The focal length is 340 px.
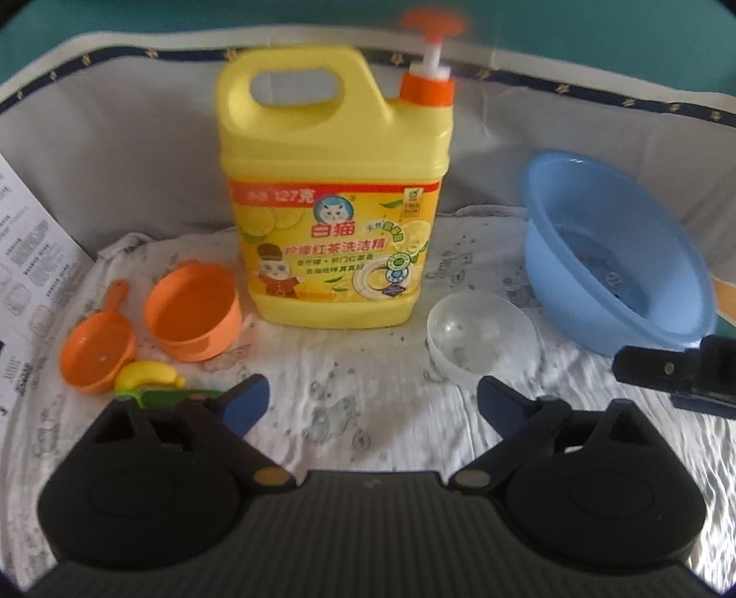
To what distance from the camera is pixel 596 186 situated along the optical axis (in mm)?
354

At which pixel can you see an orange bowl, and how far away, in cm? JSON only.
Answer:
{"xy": [193, 311], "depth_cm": 29.3}

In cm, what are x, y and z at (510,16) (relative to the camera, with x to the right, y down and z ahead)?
(12.9, -25.9, 21.8)

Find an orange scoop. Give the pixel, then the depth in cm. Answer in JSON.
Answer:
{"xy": [97, 352], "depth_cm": 25.5}

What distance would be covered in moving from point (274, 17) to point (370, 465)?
419mm

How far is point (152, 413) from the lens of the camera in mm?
81

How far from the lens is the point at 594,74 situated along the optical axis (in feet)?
0.820

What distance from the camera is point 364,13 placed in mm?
247

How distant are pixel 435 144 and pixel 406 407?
0.622 ft

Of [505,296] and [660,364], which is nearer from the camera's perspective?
[660,364]

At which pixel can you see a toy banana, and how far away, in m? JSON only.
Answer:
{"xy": [147, 375], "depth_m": 0.233}

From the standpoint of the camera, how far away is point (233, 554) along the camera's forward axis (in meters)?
0.038

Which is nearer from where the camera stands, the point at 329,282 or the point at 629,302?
the point at 329,282

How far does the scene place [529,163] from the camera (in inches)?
12.47

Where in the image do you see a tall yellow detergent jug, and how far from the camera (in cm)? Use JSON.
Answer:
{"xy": [336, 193], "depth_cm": 20.4}

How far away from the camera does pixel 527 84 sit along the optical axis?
0.288 metres

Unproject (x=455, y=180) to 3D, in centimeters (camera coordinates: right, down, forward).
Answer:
(9.7, -13.1, 36.9)

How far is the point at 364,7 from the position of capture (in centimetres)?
24.0

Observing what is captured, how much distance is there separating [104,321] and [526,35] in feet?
1.662

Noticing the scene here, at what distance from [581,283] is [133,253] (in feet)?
1.550

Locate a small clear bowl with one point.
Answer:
[481,341]

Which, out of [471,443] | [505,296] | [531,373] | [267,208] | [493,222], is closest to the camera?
[267,208]
